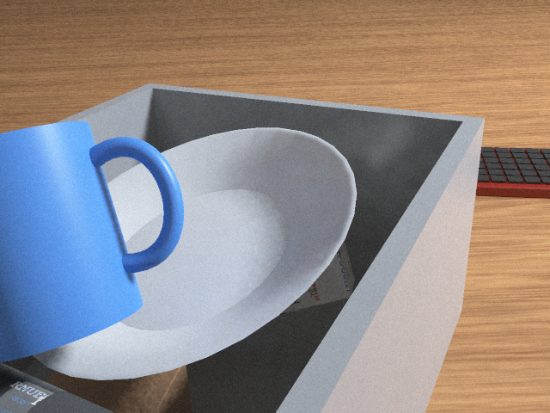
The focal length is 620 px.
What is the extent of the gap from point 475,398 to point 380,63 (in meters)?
1.002

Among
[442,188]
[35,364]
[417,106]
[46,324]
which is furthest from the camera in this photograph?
[417,106]

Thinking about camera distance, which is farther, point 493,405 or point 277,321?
point 277,321

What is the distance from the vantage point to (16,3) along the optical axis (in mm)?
2407

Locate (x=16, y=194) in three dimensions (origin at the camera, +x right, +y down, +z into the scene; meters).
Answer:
(-0.112, -0.005, 0.269)

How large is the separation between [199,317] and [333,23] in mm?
1549

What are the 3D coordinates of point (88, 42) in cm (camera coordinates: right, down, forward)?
(-49.5, -43.4, 164.4)

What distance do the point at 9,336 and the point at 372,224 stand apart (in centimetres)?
31.8

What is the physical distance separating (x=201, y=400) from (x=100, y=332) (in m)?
0.106

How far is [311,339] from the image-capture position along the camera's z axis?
0.495 meters

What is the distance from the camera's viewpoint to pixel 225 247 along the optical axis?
401 mm

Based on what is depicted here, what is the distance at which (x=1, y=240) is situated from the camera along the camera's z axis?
0.268 metres

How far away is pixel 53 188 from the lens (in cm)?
27.7

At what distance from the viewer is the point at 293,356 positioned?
47.7 centimetres

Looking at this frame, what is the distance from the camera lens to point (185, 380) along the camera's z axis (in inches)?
15.63

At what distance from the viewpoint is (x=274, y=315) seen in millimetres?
309

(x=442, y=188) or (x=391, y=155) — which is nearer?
(x=442, y=188)
